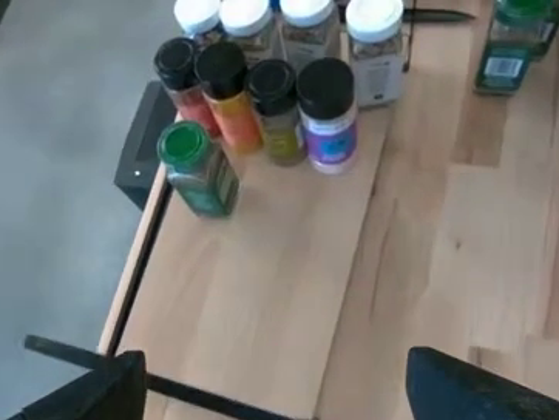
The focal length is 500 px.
Reading the camera's view from left to right, is the gripper reached after the black lid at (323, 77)?
[A] no [B] yes

A

If the green-labelled jar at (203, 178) stays put and the black lid is nudged sideways toward it, is the black lid nudged left or right?
[A] right [B] left

B

To crop the black lid out of the photo while keeping the green-labelled jar, which edge should you trim from: top or bottom?
[A] top [B] bottom

A

